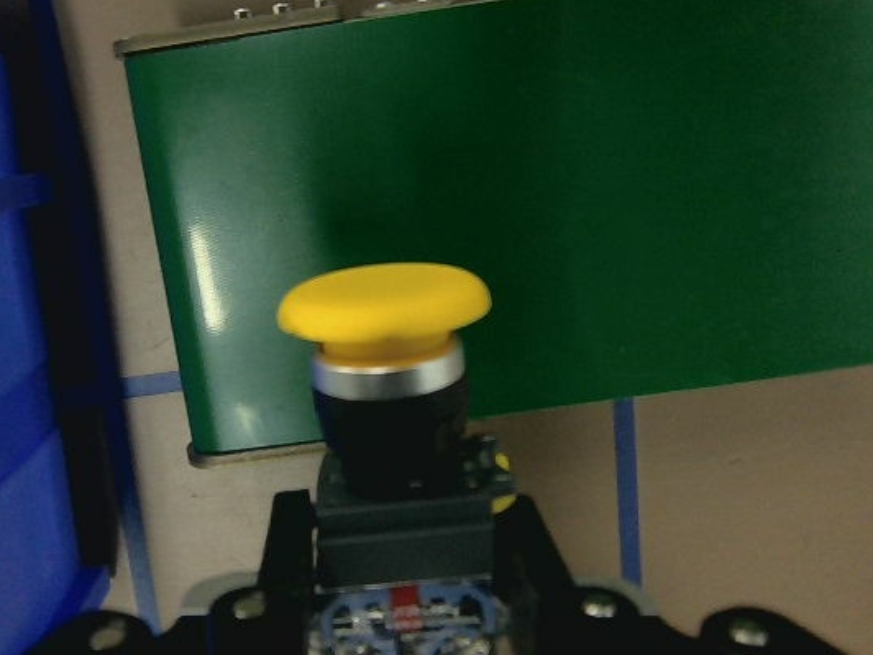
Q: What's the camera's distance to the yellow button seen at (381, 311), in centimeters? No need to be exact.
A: Approx. 14 cm.
